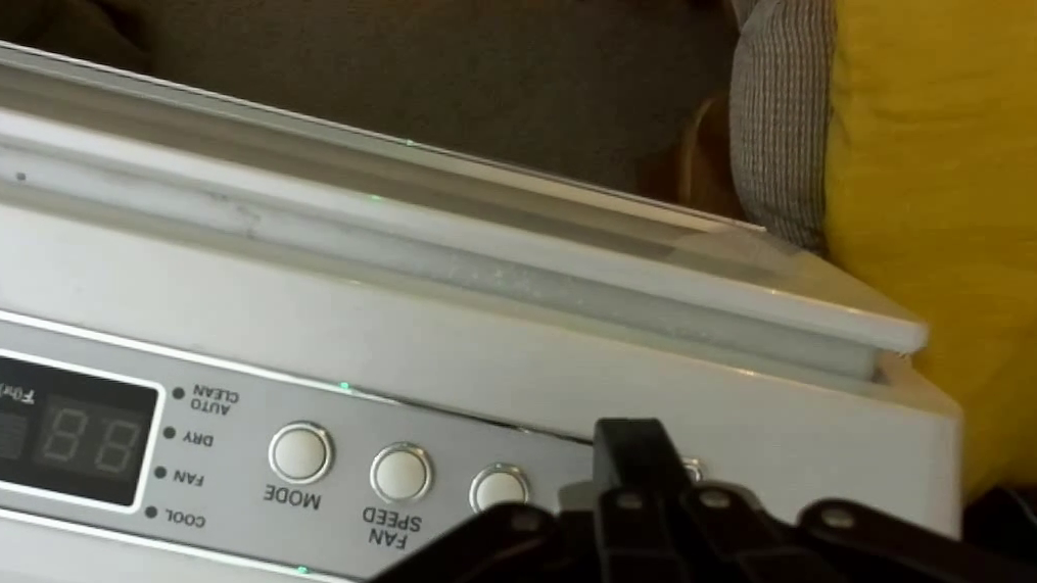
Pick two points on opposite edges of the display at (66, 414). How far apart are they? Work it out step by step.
Real size ≈ 3.2 cm
Endpoints: (49, 492), (77, 367)
Size in the image = √((77 - 49)² + (492 - 367)²) = 128 px
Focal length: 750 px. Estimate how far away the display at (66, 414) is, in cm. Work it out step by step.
Distance from the camera = focal length × real size / size in the image = 750 × 3.2 / 128 = 18.8 cm
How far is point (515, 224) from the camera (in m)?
0.202
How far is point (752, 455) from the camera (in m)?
0.196
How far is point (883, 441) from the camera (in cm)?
19.6
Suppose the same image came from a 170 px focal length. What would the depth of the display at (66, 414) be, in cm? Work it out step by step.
Distance from the camera = focal length × real size / size in the image = 170 × 3.2 / 128 = 4.2 cm
